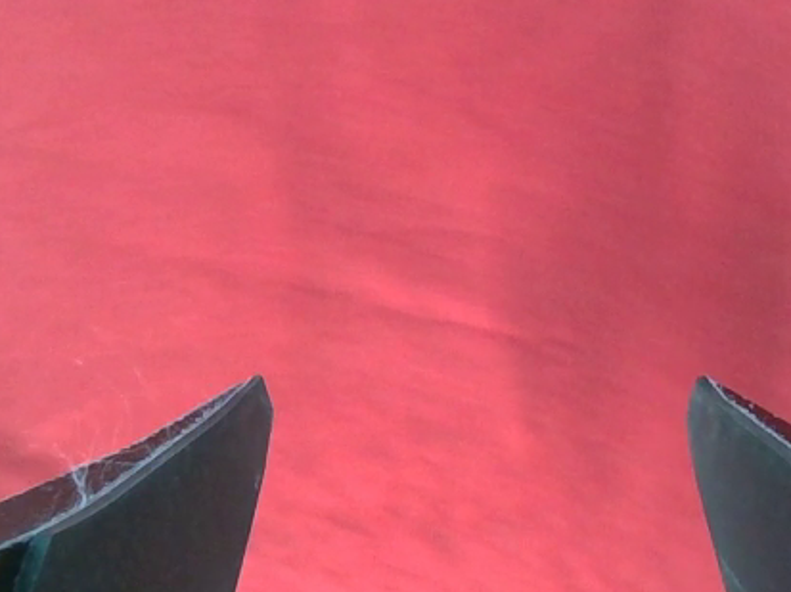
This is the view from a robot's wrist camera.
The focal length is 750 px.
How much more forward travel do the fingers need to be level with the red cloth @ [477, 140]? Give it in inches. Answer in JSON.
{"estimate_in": 3.9}

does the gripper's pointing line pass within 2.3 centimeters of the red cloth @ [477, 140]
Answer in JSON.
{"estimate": true}

